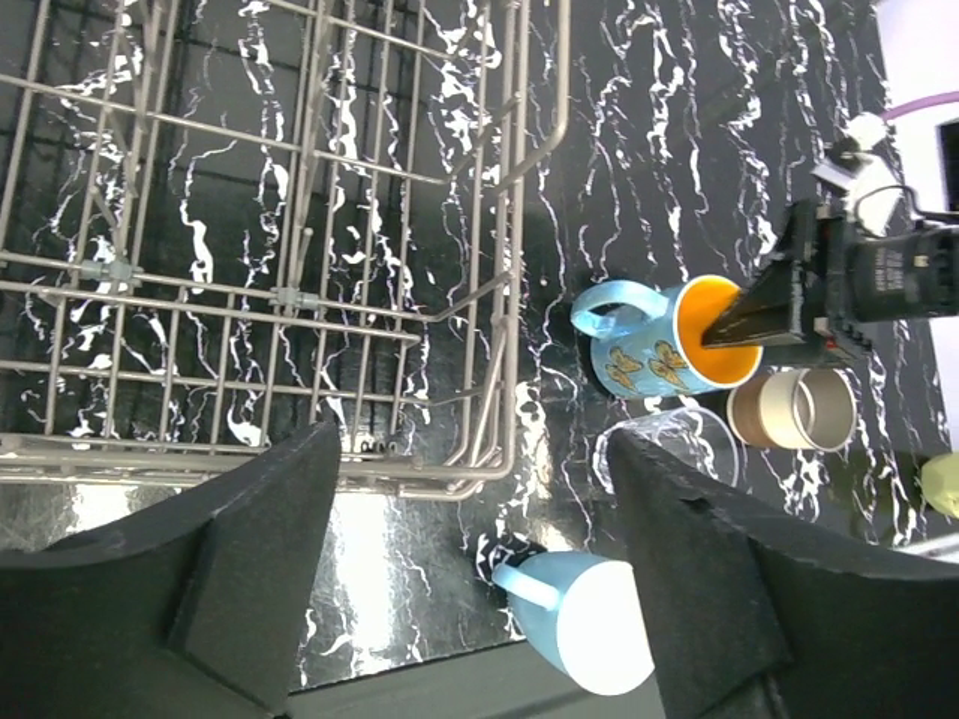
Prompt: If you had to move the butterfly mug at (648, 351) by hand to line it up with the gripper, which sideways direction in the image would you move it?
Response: left

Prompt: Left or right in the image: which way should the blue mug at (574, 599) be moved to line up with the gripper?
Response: left

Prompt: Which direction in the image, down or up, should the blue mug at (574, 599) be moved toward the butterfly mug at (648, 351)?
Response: up

